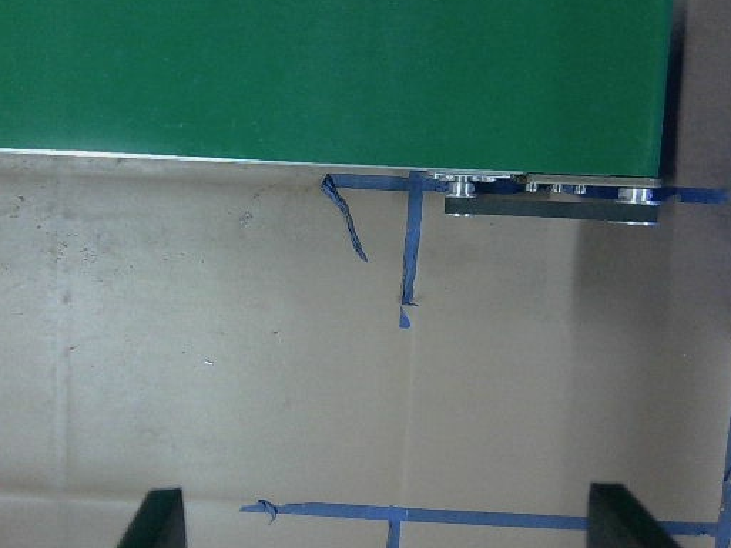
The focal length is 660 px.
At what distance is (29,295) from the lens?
1.525ft

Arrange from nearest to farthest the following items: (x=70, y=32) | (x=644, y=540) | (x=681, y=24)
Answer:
1. (x=644, y=540)
2. (x=70, y=32)
3. (x=681, y=24)

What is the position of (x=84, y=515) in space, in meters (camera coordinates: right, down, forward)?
(-0.208, 0.180, 0.485)

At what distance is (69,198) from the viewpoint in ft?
1.501

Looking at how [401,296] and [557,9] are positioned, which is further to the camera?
[401,296]

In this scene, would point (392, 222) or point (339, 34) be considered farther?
point (392, 222)

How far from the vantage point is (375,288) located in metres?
0.470

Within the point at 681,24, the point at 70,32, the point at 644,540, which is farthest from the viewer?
the point at 681,24

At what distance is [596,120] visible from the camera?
39.1 centimetres

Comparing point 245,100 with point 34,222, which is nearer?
point 245,100

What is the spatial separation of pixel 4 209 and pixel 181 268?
0.433 ft

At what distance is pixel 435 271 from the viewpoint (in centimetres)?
46.9

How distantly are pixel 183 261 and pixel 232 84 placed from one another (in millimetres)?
140

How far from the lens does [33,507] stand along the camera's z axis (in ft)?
1.587

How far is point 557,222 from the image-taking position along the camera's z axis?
1.532 ft

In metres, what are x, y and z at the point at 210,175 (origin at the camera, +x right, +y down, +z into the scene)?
(-0.109, -0.069, 0.458)

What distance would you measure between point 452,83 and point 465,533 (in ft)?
1.048

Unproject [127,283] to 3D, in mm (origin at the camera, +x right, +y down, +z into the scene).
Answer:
(-170, 7, 466)

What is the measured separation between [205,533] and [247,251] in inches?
8.36

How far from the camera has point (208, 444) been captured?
1.577 ft

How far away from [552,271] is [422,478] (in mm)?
176

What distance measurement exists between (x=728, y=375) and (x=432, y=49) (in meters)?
0.312

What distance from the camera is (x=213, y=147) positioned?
0.387 m
